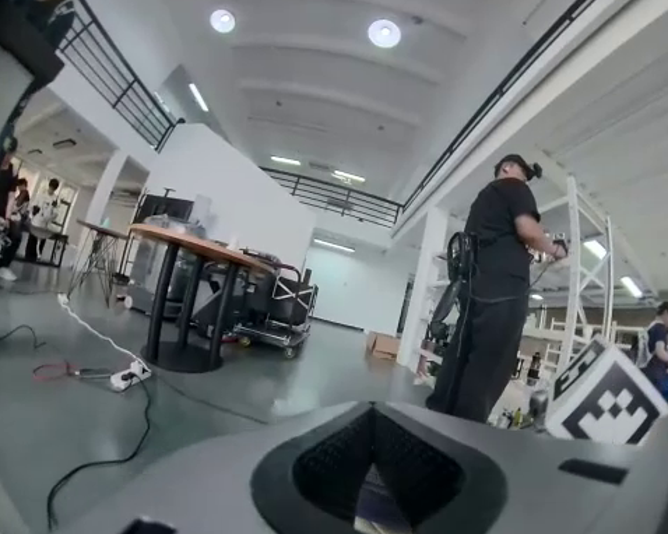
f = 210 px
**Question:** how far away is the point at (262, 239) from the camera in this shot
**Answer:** About 3547 mm.

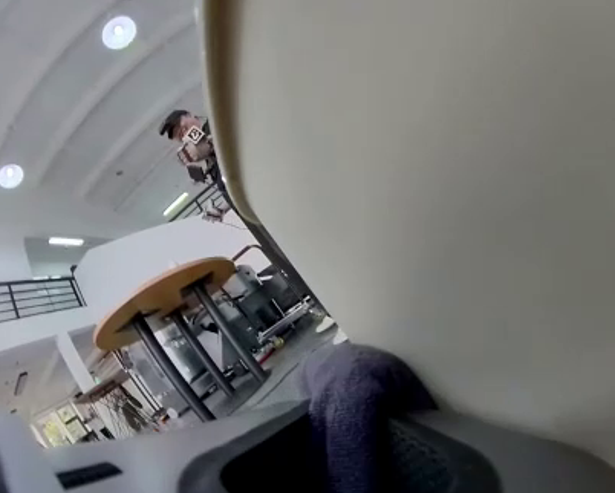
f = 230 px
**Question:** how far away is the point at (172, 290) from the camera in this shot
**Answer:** About 1163 mm.

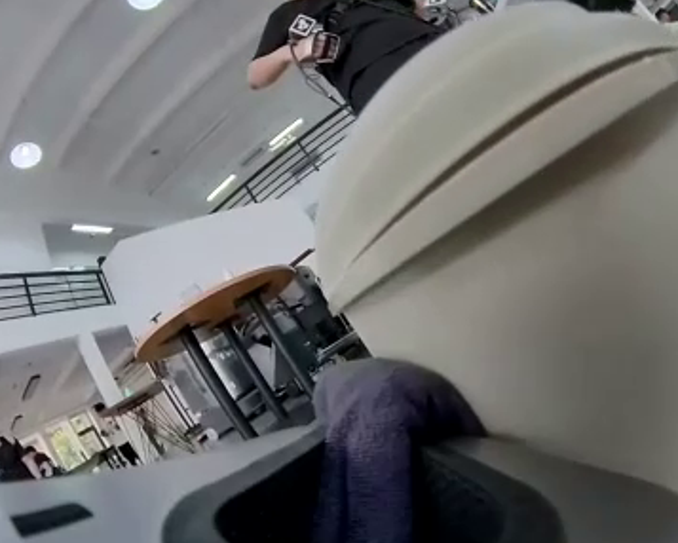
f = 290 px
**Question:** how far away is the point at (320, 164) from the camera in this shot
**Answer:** About 5331 mm.

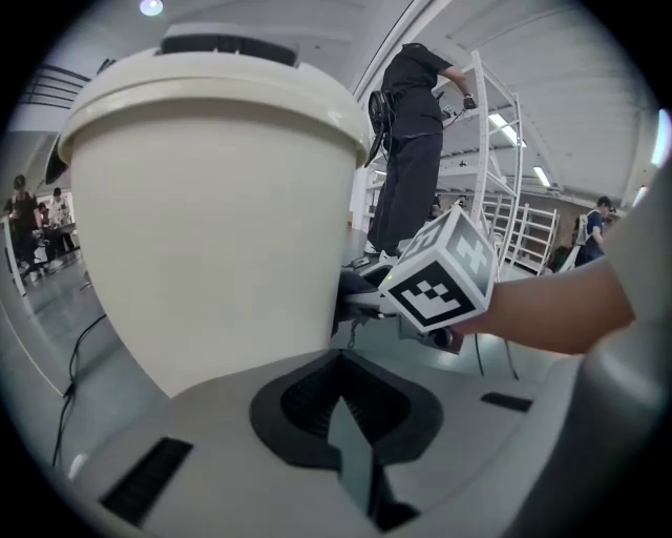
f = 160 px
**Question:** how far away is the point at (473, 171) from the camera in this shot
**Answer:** About 688 mm.

